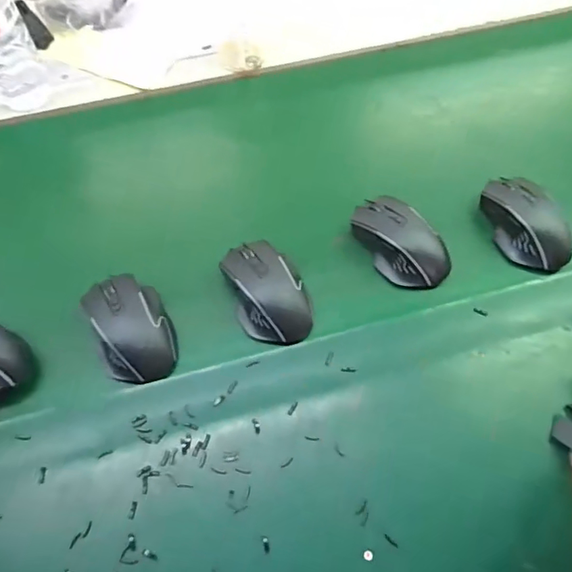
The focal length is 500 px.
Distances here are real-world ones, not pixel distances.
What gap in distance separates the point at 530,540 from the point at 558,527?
0.024 m

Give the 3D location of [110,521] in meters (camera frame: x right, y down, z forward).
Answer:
(-0.145, 0.194, 0.407)

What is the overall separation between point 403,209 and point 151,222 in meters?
0.431

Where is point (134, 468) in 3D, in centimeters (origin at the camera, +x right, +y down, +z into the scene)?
(-13.1, 15.8, 42.8)

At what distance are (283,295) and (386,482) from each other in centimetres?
19.3

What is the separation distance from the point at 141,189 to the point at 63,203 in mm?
117

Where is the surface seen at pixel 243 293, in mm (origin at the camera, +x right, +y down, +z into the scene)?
(-41, 8, 489)

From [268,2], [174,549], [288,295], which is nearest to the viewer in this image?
[174,549]

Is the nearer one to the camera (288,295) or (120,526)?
(120,526)

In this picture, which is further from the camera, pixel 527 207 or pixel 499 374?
pixel 527 207

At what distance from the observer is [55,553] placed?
395 millimetres

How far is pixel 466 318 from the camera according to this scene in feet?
1.643

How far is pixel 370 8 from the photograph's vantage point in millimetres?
803

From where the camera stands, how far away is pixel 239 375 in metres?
0.469

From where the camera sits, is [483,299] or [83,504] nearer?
[83,504]

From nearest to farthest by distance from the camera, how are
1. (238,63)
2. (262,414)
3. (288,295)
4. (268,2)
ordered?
1. (262,414)
2. (288,295)
3. (238,63)
4. (268,2)

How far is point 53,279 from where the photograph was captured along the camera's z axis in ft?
2.337

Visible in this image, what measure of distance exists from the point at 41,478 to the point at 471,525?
1.194ft

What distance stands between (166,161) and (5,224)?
0.247 m

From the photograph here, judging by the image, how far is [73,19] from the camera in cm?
70.8

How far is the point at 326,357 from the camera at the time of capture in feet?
1.567

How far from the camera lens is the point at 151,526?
407 mm

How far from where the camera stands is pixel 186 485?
1.391 feet
